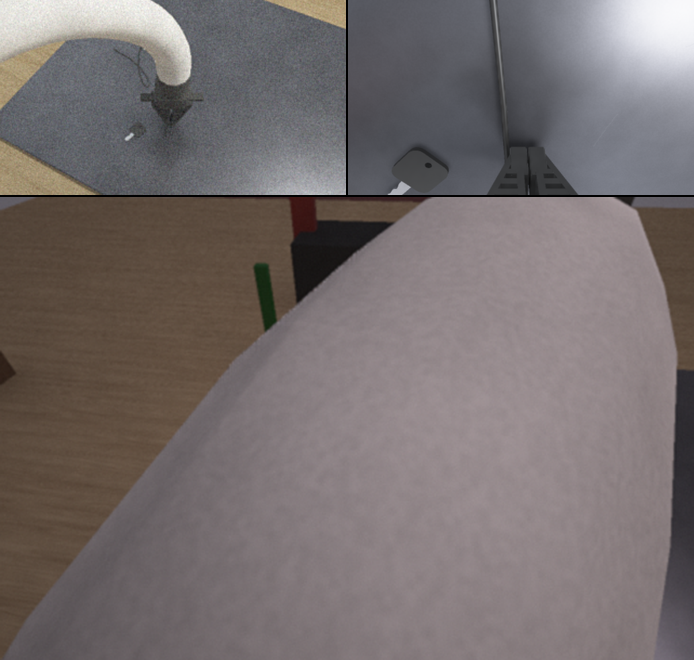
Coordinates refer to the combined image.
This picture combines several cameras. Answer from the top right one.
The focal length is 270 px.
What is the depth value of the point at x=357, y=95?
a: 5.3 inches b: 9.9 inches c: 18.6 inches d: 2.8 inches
a

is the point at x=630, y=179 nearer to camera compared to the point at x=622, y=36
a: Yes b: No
b

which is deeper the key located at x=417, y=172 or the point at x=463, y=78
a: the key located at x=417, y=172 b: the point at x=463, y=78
a

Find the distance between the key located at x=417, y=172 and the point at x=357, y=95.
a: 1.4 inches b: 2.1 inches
b

